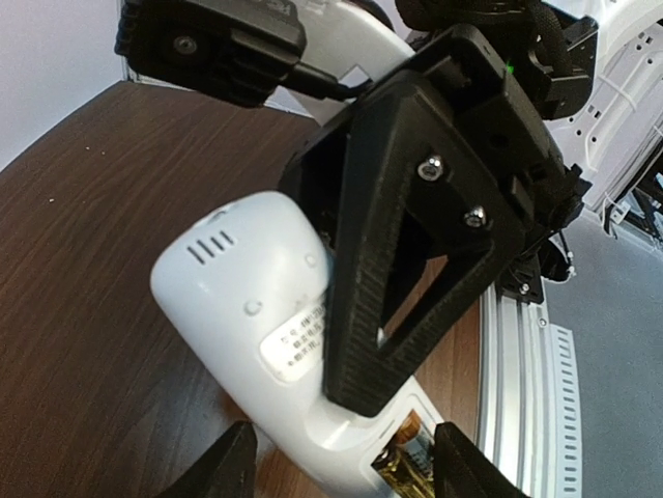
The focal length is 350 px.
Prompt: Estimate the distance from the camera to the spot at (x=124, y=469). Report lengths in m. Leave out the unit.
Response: 0.198

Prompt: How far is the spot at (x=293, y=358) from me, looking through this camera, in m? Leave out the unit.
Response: 0.074

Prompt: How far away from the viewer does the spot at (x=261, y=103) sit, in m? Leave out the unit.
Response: 0.101

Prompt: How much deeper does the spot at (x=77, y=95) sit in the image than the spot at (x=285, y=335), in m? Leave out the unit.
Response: 0.395

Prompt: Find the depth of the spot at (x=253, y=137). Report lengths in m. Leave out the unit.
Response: 0.479

